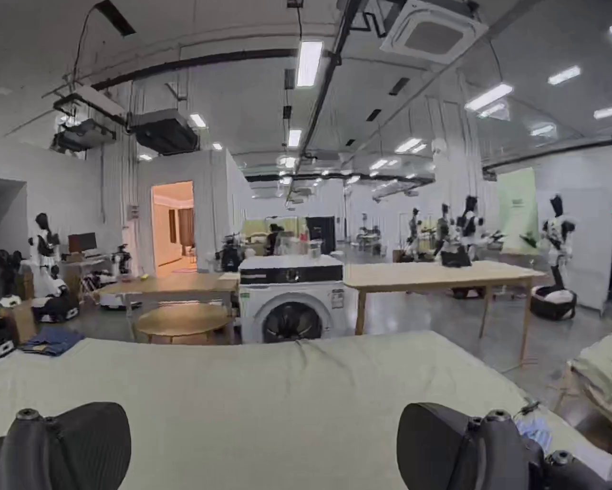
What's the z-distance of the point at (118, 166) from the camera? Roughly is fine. 5.1 metres
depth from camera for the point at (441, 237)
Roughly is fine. 5.2 metres
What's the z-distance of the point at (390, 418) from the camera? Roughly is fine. 0.6 metres
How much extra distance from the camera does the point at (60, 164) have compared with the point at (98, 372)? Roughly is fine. 3.2 metres
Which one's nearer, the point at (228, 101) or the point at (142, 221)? the point at (142, 221)
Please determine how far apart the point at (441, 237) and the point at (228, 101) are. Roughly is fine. 6.8 metres
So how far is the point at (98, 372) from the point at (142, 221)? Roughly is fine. 6.2 metres
